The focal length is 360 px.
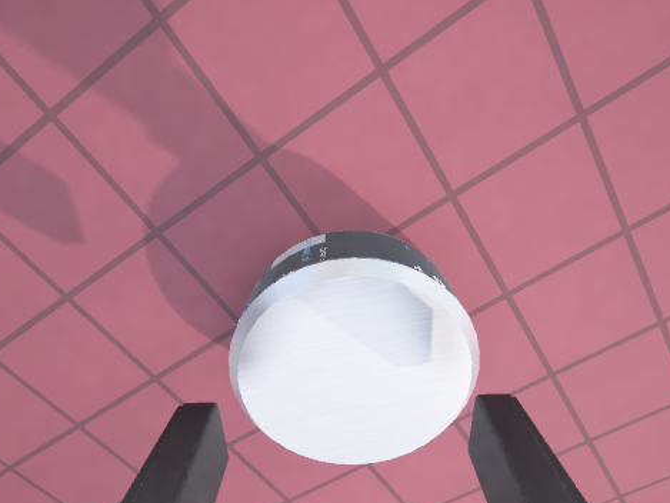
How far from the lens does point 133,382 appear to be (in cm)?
16.2

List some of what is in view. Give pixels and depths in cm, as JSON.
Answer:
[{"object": "can", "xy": [353, 349], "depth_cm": 11.3}]

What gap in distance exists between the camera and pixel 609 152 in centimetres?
12.4

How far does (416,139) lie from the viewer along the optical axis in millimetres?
123

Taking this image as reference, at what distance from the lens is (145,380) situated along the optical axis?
0.531 ft

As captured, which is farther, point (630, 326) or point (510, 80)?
point (630, 326)

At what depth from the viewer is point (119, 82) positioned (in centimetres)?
11.7

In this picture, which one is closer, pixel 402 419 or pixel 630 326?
pixel 402 419

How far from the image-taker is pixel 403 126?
12.1 centimetres

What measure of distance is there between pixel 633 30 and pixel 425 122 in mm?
69

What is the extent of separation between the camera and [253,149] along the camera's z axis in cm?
12.4

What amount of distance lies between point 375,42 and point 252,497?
21.9cm

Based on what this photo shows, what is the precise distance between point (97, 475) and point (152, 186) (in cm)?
15.7

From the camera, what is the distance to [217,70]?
0.378 feet

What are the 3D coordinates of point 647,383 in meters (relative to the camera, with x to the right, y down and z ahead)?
(0.145, 0.061, 0.161)

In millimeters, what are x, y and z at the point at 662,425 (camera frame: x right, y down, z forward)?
(160, 85, 171)

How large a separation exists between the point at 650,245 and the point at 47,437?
0.280 metres
